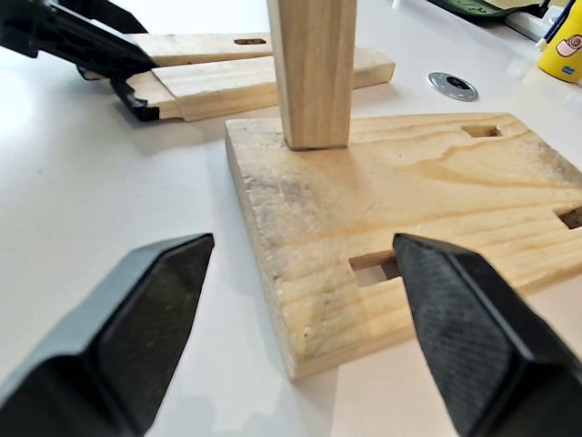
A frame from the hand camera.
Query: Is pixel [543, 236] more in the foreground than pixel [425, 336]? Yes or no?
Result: no
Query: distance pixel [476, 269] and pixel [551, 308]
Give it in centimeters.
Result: 13.1
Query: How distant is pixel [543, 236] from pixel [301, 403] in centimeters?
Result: 15.7
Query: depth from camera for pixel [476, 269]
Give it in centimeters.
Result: 6.5
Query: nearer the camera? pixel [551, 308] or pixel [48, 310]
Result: pixel [48, 310]
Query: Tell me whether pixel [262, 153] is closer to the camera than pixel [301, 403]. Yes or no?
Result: no
